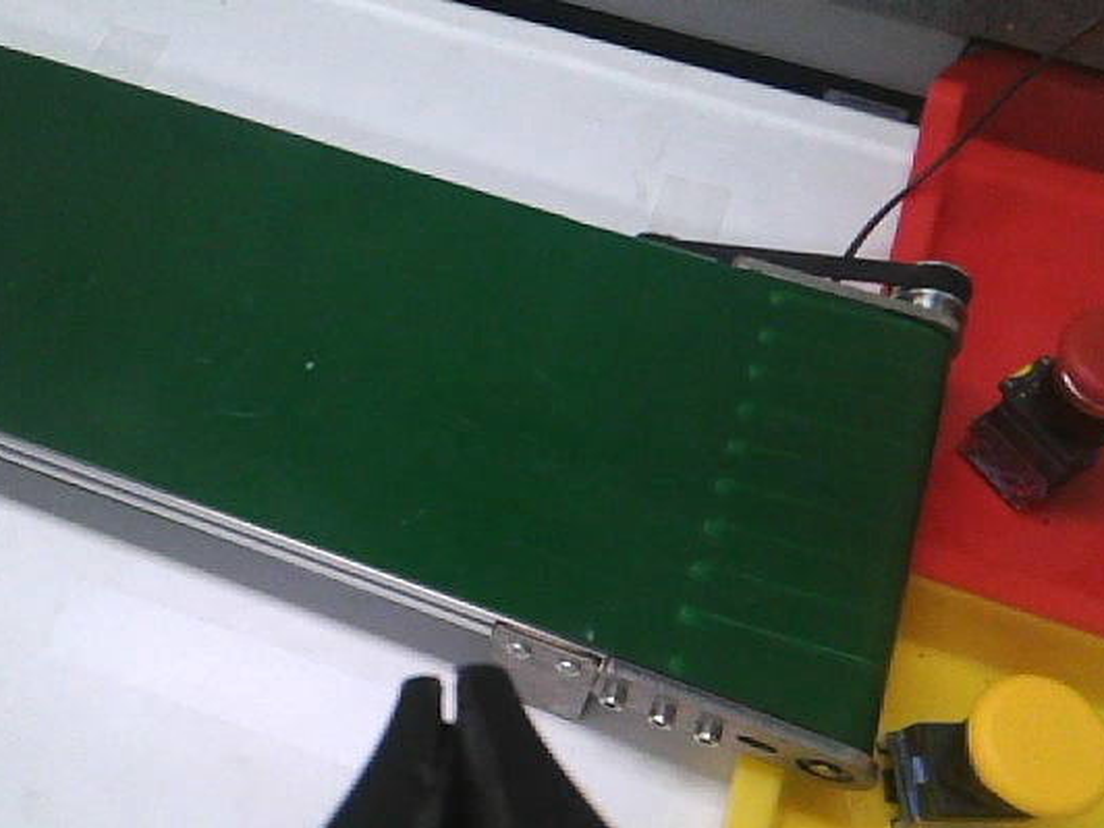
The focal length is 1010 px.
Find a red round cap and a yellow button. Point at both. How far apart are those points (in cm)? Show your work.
Red round cap: pixel (1086, 353), depth ≈ 32.5 cm
Yellow button: pixel (1040, 746), depth ≈ 27.1 cm
Difference in the image plane ≈ 11.9 cm
Depth difference = 32.5 - 27.1 = 5.4 cm
Straight-line distance = √(difference in the image plane² + depth difference²) = √(11.9² + 5.4²) = 13.1 cm
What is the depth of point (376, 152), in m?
0.463
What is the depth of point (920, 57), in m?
0.447
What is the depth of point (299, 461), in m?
0.322
